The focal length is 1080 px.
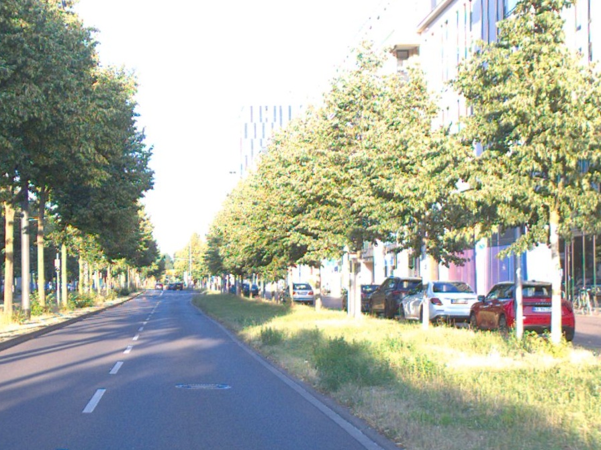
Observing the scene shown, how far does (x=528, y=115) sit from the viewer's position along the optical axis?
56.9 feet

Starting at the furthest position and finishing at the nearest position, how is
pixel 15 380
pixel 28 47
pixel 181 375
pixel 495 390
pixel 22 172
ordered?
pixel 22 172, pixel 28 47, pixel 181 375, pixel 15 380, pixel 495 390

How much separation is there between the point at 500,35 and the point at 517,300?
33.6 ft

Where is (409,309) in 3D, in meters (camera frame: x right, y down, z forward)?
(3.66, 2.73, 37.11)

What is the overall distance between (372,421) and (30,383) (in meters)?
7.06

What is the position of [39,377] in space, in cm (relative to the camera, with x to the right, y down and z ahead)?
(-450, 250, 1830)

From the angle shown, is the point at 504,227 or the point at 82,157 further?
the point at 82,157

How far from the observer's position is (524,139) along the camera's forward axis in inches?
696

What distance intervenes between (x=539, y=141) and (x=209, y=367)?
7606 mm

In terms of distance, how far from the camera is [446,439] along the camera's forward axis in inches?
391

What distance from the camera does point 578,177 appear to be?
1790cm

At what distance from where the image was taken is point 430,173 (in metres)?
19.4

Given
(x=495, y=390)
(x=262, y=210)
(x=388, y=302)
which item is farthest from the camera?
(x=262, y=210)

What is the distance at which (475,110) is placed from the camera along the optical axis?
18942 mm

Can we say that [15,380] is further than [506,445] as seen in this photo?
Yes

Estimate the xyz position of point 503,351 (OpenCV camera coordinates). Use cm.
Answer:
(362, 217, 1977)

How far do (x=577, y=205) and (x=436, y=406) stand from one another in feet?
22.5

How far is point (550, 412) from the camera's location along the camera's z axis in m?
10.9

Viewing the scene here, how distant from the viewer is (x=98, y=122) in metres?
29.1

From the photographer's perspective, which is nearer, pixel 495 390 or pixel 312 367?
pixel 495 390

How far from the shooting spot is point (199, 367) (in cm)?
2038

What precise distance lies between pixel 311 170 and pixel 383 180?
1102cm

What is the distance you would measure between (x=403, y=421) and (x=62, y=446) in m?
3.53
